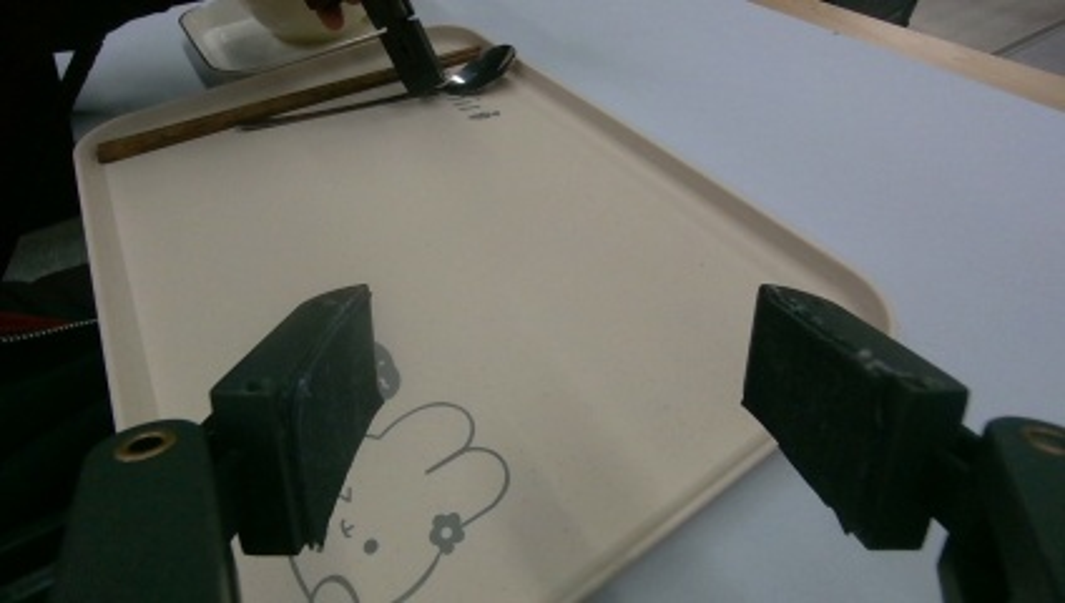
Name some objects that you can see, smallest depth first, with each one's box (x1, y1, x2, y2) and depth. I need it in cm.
- beige tray: [78, 48, 889, 603], 23.3 cm
- small rectangular tray: [181, 0, 374, 75], 43.7 cm

